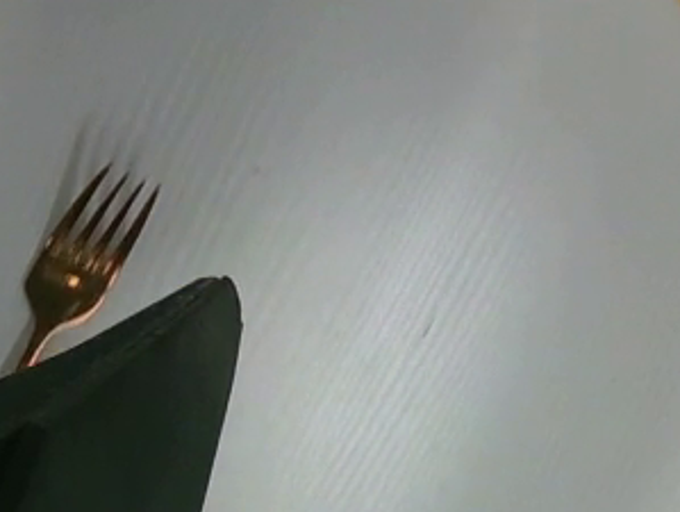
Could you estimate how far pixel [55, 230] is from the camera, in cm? Approximately 29.0 centimetres.
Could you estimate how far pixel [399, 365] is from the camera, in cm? Approximately 32.8 centimetres.
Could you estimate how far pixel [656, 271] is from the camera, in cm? Approximately 34.0 centimetres.
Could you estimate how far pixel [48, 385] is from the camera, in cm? Approximately 10.4 centimetres.
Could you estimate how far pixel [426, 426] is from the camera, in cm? Approximately 33.8 centimetres.
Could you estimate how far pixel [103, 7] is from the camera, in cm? Approximately 27.3 centimetres.
